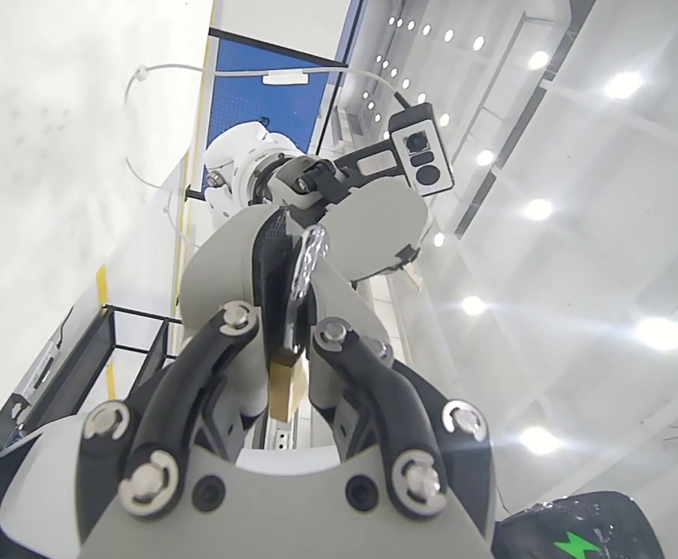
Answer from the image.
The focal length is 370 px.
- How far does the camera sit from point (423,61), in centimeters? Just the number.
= 1141.7
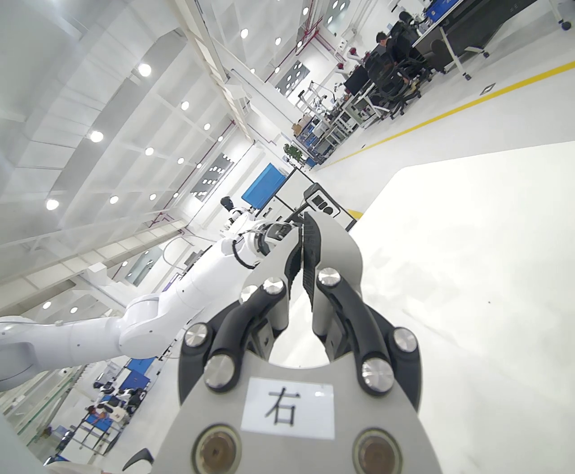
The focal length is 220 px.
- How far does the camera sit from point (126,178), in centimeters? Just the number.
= 438.2
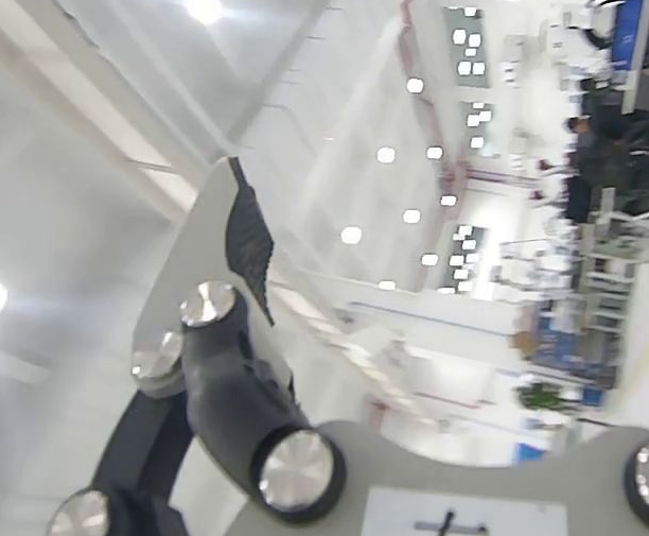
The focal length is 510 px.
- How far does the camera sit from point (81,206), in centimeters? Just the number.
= 385.9
